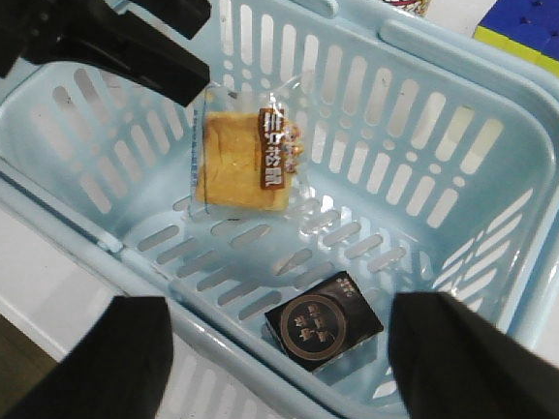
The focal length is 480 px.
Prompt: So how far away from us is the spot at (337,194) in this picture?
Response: 44.1 centimeters

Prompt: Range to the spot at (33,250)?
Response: 42.1 centimeters

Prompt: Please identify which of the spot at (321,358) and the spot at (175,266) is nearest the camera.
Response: the spot at (321,358)

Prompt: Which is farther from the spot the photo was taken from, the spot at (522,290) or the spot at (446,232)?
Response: the spot at (446,232)

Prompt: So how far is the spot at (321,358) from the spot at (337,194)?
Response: 15.6 centimeters

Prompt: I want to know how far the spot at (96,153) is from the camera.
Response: 36.2 centimeters

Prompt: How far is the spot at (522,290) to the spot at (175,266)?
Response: 27.5 centimeters

